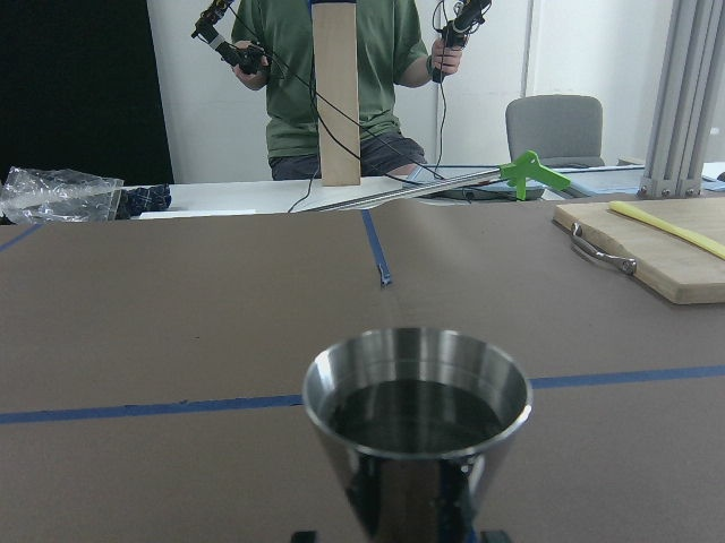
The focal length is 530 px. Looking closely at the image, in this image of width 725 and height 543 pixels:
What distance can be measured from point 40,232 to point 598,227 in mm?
625

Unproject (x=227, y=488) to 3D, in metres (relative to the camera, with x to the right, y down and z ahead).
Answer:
(-0.063, 0.099, 0.243)

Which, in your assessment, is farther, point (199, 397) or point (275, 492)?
point (199, 397)

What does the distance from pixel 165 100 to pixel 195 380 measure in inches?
90.86

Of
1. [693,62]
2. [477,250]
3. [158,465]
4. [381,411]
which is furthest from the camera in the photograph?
[693,62]

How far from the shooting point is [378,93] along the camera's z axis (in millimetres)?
1596

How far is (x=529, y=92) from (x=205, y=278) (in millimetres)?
2420

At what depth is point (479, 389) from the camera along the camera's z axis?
17.3cm

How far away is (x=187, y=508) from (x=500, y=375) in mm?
155

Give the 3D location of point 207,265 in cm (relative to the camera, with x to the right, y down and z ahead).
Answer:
(-15.0, -0.9, 51.0)

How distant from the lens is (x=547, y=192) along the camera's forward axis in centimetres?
111.9

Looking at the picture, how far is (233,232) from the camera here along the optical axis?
1.979 feet

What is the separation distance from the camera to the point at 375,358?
18.1 centimetres

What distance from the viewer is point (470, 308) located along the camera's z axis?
40.6 centimetres

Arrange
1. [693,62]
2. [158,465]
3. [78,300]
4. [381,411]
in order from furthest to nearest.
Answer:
1. [693,62]
2. [78,300]
3. [158,465]
4. [381,411]

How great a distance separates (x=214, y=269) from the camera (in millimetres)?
497

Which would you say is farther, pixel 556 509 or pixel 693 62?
pixel 693 62

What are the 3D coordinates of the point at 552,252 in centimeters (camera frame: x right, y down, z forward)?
(18.4, -2.1, 51.2)

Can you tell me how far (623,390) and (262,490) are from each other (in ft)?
0.684

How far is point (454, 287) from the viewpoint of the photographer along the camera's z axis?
44.3cm

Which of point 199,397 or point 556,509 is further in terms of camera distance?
point 199,397

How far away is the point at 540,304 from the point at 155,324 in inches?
11.60

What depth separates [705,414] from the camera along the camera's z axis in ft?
0.922
